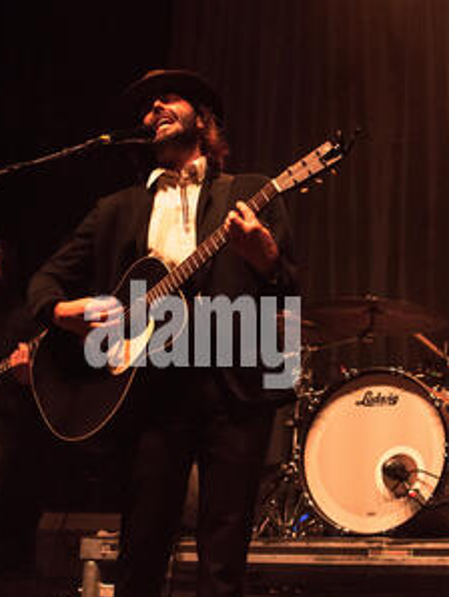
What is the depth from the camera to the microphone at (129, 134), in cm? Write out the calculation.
Edge pixels: (100, 136), (153, 135)
True size across the line of sight ≈ 14.1 cm
Size in the image = √((153 - 100)² + (136 - 135)²) = 53 px
Focal length ≈ 1150 px
Depth = focal length · true size / size in the image = 1150 · 14.1 / 53 = 305.9 cm
